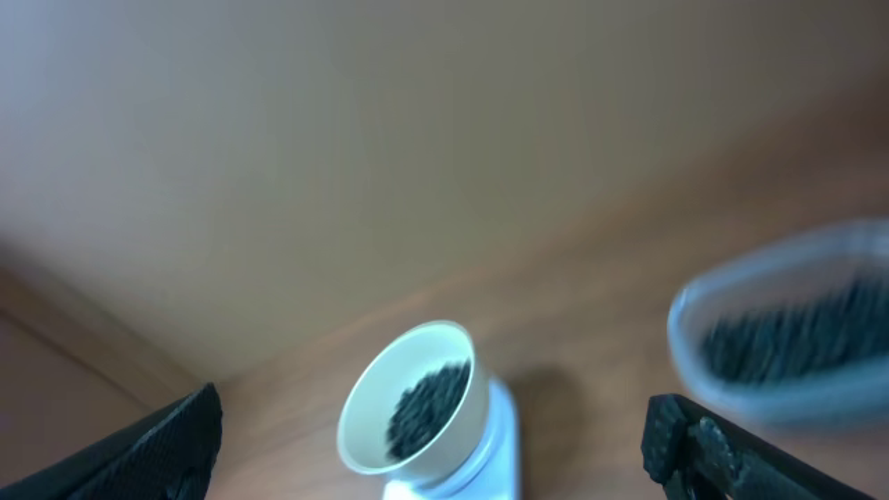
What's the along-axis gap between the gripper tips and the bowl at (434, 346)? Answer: 35.0 cm.
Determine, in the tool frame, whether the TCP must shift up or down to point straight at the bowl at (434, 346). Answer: Down.
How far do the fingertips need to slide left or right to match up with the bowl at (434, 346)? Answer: Left: 0.9 cm.
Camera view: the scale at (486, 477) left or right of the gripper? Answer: Right.
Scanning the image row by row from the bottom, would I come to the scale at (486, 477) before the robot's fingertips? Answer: Yes.
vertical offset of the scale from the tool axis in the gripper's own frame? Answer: Down: 29.3 cm.
